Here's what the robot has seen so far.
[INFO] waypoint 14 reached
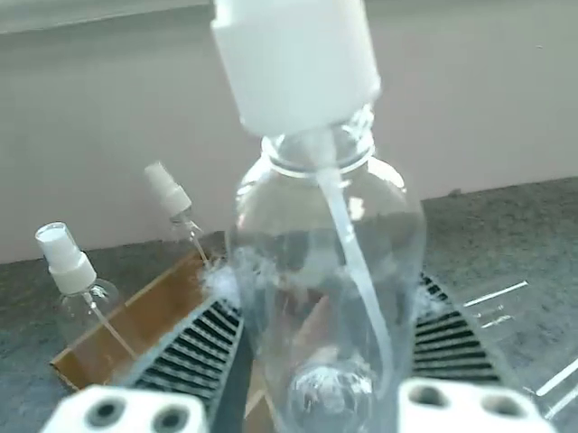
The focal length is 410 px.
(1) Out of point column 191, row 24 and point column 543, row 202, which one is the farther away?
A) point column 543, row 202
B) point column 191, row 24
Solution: A) point column 543, row 202
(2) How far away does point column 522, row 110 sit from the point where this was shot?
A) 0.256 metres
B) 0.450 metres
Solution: B) 0.450 metres
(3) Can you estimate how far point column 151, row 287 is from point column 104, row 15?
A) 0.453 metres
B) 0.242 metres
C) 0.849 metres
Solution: B) 0.242 metres
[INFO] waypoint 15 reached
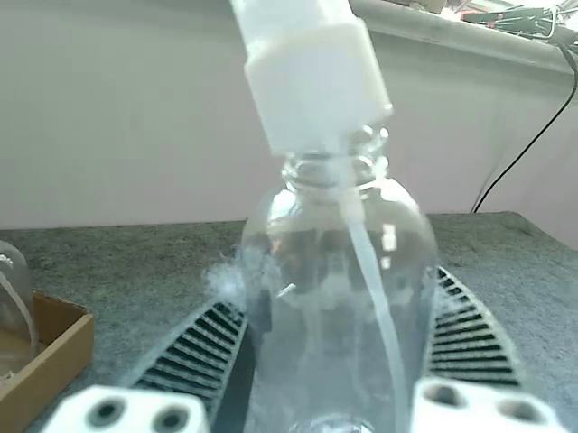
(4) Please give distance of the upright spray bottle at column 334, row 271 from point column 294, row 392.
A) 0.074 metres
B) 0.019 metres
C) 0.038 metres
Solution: C) 0.038 metres
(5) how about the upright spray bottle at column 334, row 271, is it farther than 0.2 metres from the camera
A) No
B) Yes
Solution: A) No
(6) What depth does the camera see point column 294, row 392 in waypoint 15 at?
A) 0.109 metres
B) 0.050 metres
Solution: A) 0.109 metres
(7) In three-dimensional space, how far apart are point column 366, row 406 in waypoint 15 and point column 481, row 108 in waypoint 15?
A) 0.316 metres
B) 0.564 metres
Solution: B) 0.564 metres
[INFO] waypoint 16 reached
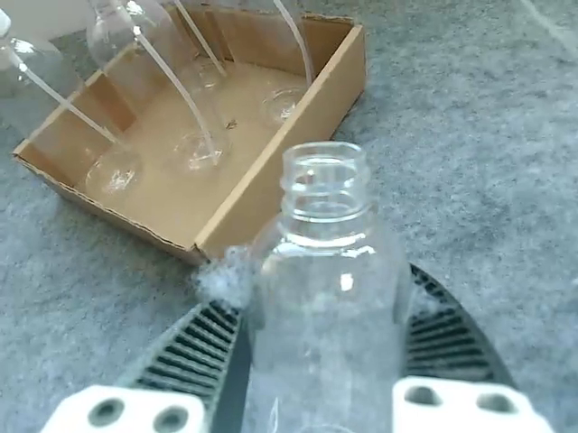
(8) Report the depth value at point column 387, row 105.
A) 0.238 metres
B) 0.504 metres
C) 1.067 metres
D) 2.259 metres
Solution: A) 0.238 metres
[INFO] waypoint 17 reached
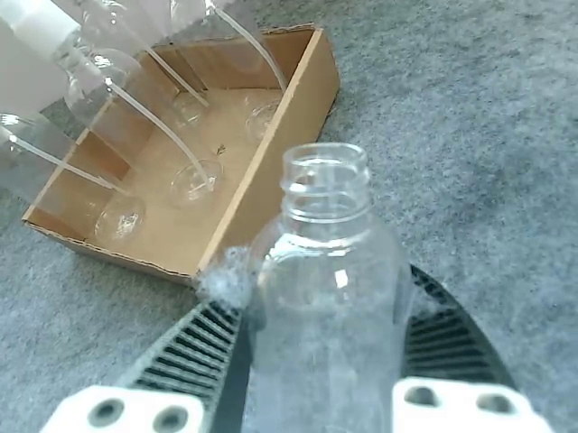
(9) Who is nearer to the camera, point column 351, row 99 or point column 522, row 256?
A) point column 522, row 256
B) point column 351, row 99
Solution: A) point column 522, row 256
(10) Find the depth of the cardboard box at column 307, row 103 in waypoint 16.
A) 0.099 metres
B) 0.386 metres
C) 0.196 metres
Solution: C) 0.196 metres
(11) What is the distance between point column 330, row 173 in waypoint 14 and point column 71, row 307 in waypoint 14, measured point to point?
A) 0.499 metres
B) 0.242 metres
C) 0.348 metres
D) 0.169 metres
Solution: B) 0.242 metres
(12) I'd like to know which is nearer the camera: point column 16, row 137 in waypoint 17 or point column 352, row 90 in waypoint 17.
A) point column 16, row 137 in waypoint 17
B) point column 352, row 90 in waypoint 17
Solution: A) point column 16, row 137 in waypoint 17
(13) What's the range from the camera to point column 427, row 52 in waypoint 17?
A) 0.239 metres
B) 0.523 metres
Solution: A) 0.239 metres
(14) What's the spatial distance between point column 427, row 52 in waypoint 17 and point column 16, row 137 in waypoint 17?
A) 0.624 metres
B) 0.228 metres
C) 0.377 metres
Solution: B) 0.228 metres
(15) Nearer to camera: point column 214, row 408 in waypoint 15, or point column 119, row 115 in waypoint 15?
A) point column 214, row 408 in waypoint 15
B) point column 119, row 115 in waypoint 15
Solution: A) point column 214, row 408 in waypoint 15
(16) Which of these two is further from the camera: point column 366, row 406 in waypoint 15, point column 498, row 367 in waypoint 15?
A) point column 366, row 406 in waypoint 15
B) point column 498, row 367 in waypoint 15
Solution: A) point column 366, row 406 in waypoint 15
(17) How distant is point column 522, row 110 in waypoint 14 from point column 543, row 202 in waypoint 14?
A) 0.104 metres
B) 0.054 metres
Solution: A) 0.104 metres
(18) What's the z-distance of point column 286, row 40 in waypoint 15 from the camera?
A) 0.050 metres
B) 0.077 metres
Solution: B) 0.077 metres
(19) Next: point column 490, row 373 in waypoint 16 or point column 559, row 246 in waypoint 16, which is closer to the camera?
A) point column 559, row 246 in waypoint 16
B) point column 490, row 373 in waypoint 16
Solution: B) point column 490, row 373 in waypoint 16
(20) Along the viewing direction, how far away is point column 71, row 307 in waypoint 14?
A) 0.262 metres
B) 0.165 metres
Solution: A) 0.262 metres
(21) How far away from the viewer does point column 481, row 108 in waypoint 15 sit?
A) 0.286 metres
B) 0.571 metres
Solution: B) 0.571 metres
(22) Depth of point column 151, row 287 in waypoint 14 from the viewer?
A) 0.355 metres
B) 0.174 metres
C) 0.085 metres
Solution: A) 0.355 metres
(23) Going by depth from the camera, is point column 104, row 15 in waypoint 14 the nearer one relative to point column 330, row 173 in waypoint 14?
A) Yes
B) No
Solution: B) No
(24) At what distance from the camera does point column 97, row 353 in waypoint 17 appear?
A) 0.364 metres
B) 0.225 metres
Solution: B) 0.225 metres
